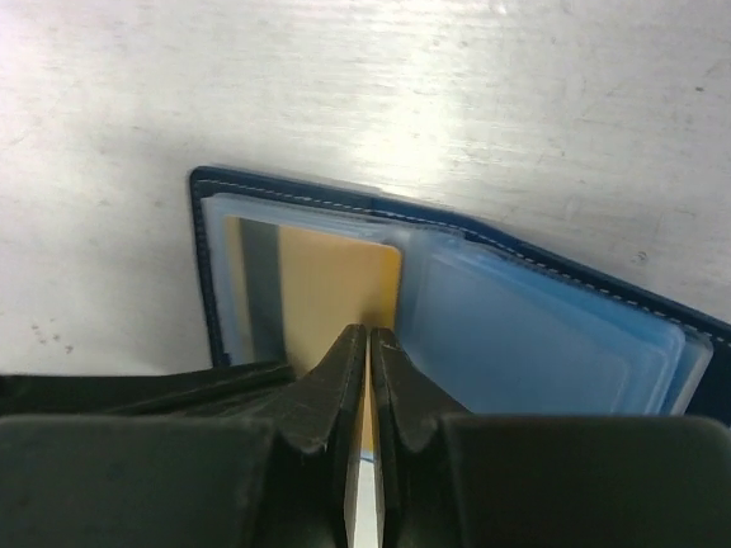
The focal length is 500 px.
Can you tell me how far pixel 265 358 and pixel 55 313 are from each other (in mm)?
110

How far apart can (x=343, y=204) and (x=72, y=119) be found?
98mm

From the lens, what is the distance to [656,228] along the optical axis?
0.389 feet

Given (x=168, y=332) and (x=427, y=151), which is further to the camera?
(x=168, y=332)

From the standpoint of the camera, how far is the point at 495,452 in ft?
0.106

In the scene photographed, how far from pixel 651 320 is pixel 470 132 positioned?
0.198 feet

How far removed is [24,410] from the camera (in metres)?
0.120

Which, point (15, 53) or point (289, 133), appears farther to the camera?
point (15, 53)

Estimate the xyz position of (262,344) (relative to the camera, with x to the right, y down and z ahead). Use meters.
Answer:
(-0.035, 0.024, 0.171)

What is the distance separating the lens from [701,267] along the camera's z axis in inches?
4.67

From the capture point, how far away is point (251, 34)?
13.3cm

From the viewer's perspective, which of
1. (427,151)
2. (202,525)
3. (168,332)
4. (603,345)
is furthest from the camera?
(168,332)

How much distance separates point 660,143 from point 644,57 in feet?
0.063

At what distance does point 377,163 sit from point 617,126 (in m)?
0.060

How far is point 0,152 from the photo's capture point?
185mm

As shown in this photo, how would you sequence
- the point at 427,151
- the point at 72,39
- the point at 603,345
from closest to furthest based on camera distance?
the point at 603,345 < the point at 427,151 < the point at 72,39

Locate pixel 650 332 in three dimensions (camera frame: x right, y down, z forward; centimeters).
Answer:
(5.8, 1.2, 9.9)

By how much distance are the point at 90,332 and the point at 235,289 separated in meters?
0.093

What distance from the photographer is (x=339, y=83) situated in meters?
0.130

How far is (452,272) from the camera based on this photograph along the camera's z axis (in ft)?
0.430

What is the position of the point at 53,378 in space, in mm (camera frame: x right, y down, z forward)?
(-80, 27, 129)

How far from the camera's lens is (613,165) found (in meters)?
0.116
